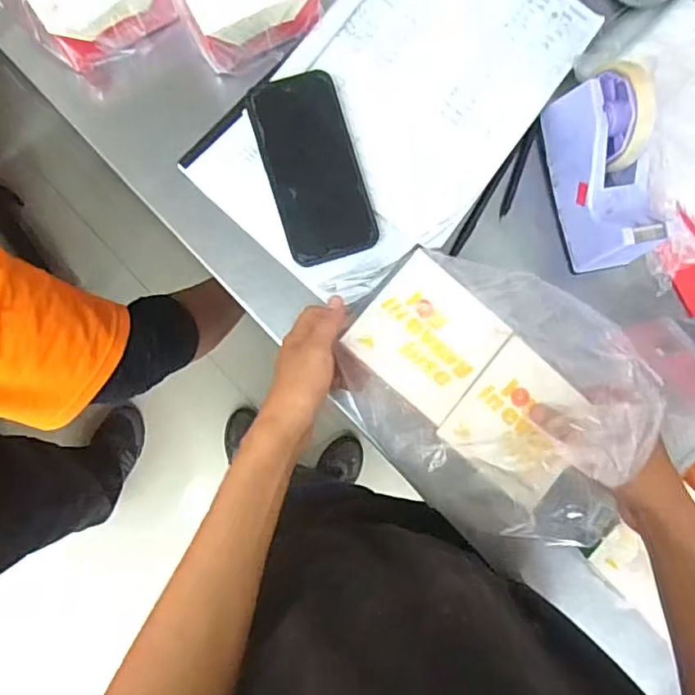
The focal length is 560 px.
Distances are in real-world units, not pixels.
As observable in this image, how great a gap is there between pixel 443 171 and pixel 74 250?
1.185 metres

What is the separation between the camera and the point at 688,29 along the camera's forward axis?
0.538 metres

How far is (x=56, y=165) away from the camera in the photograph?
1.355 m

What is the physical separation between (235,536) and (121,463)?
0.972m

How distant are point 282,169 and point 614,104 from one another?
292 millimetres

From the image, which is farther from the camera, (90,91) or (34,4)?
(90,91)

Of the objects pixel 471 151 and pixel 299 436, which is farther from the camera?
pixel 471 151

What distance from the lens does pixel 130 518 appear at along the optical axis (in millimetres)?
1237

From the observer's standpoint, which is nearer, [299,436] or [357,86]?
[299,436]

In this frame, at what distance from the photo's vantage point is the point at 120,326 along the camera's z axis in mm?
621

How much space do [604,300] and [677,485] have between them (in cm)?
21.3

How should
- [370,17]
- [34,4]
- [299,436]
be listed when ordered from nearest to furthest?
[299,436], [34,4], [370,17]

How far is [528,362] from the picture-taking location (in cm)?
46.9

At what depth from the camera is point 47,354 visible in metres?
0.550

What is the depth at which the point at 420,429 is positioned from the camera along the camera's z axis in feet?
1.658

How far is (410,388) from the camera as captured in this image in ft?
1.518

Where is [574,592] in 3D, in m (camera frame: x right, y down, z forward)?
(0.207, 0.222, 0.511)

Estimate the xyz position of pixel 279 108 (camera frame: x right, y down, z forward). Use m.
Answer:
(-0.059, -0.210, 0.494)

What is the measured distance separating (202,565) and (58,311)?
33.2 cm

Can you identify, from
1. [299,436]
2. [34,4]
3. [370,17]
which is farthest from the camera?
[370,17]

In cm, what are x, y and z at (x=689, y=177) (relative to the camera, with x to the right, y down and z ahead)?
(32.7, -16.3, 53.7)

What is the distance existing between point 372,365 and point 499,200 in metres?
0.220

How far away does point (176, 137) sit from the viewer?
62.2 centimetres
